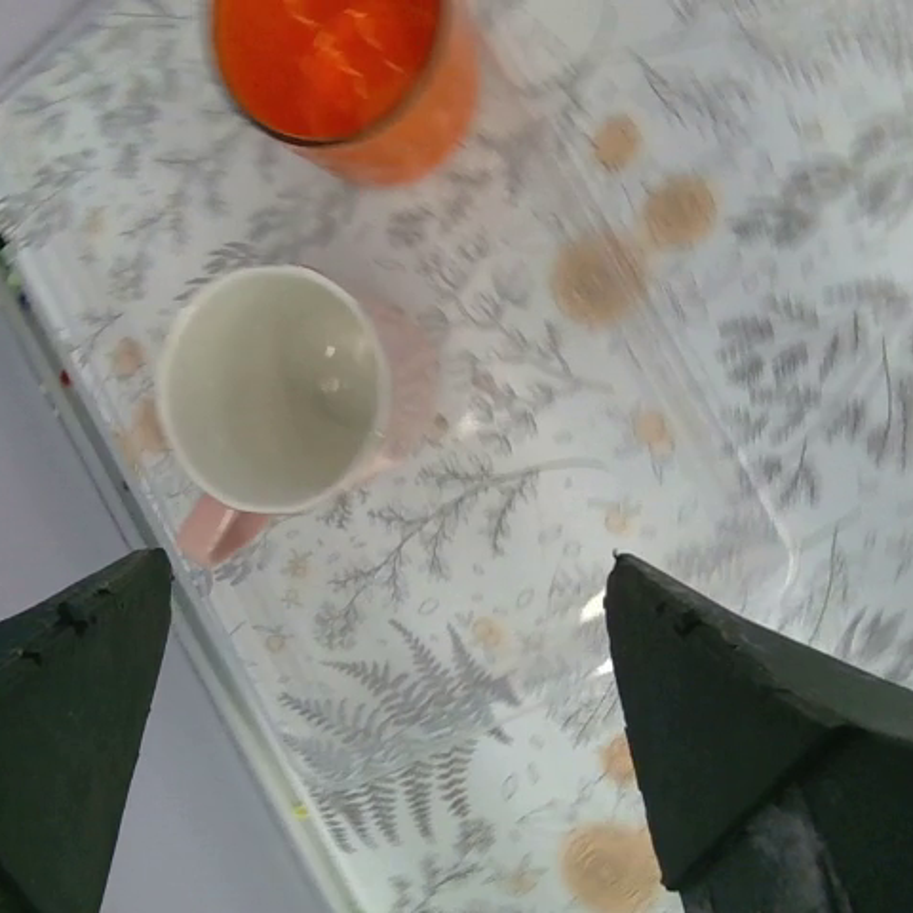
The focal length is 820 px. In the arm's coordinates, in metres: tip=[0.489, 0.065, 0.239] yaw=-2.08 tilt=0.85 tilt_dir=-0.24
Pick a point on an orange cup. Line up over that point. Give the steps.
Orange cup: at (387, 151)
Spot straight below the gripper: (537, 479)
Gap right in the image ≈ -0.049 m
Gap up in the image ≈ 0.126 m
Image right, in the arm's axes = (cos(yaw), sin(yaw)) = (cos(-2.08), sin(-2.08)) = (-0.487, -0.873)
Image up, in the arm's axes = (-sin(yaw), cos(yaw)) = (0.873, -0.487)
Move = gap right * image right + gap up * image up = -0.049 * (-0.487, -0.873) + 0.126 * (0.873, -0.487) = (0.134, -0.019) m
New position = tip + move = (0.489, 0.065) + (0.134, -0.019) = (0.623, 0.046) m
Distance to move = sqrt(0.134^2 + (-0.019)^2) = 0.135 m
Lined up before the move (within 0.02 m)? 0.135 >= 0.02, so no
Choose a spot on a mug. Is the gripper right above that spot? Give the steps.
Mug: at (252, 417)
Spot straight below the gripper: (537, 479)
Gap right in the image ≈ -0.100 m
Gap up in the image ≈ 0.027 m
Image right, in the arm's axes = (cos(yaw), sin(yaw)) = (cos(-2.08), sin(-2.08)) = (-0.487, -0.873)
Image up, in the arm's axes = (-sin(yaw), cos(yaw)) = (0.873, -0.487)
Move = gap right * image right + gap up * image up = -0.100 * (-0.487, -0.873) + 0.027 * (0.873, -0.487) = (0.072, 0.074) m
New position = tip + move = (0.489, 0.065) + (0.072, 0.074) = (0.561, 0.139) m
Distance to move = sqrt(0.072^2 + 0.074^2) = 0.103 m
Lined up (within 0.02 m)? 0.103 >= 0.02, so no
